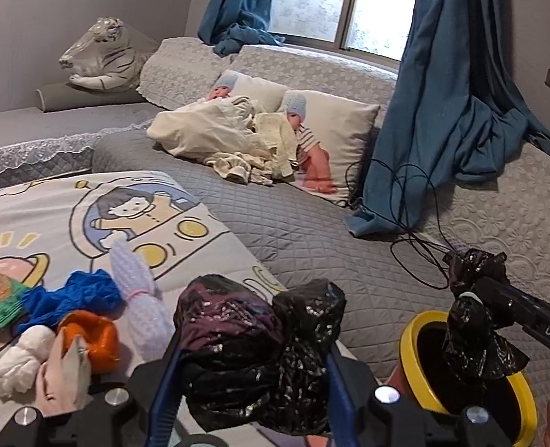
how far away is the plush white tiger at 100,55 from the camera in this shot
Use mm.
~1627 mm.
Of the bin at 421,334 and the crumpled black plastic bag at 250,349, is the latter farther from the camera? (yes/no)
No.
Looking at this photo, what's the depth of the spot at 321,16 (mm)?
~1636 mm.
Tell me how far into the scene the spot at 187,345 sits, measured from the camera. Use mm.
~96 mm.
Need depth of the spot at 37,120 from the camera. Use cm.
~128.9 cm.
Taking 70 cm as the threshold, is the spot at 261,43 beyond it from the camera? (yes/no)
Yes.
